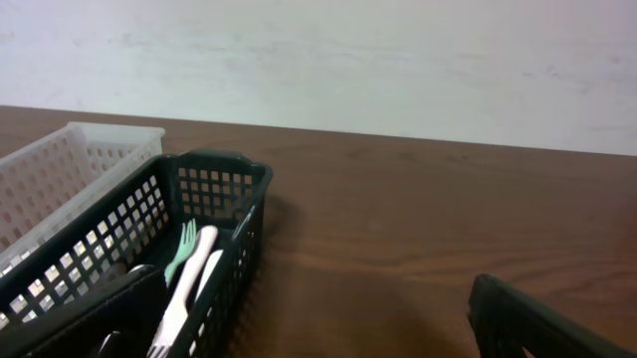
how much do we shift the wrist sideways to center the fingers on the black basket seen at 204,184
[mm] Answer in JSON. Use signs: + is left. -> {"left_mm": 125}
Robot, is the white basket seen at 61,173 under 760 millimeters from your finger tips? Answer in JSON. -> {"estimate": true}
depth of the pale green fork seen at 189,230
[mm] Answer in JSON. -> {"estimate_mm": 347}
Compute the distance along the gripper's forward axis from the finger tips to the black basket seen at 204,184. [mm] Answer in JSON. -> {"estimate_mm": 251}
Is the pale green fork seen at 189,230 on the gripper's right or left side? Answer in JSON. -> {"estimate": "left"}
